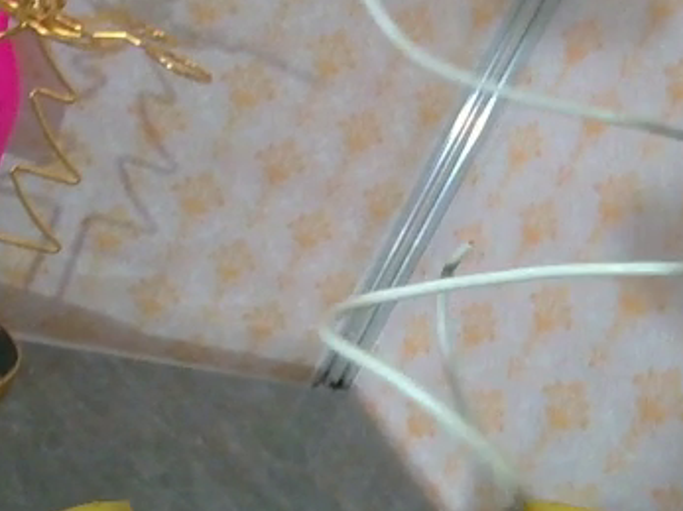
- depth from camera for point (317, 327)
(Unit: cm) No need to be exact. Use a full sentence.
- The camera sees point (317, 327) at a depth of 94 centimetres.
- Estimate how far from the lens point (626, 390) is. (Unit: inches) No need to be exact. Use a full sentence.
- The camera sees point (626, 390) at a depth of 26 inches.
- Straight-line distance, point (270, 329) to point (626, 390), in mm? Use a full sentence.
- In the real scene, point (270, 329) and point (626, 390) are separated by 415 millimetres, point to point.
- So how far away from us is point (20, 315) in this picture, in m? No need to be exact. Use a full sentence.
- From the lens, point (20, 315) is about 0.77 metres away.
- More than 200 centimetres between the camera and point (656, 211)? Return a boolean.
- false
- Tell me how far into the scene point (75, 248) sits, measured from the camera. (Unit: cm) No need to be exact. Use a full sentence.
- Point (75, 248) has a depth from the camera of 77 centimetres.
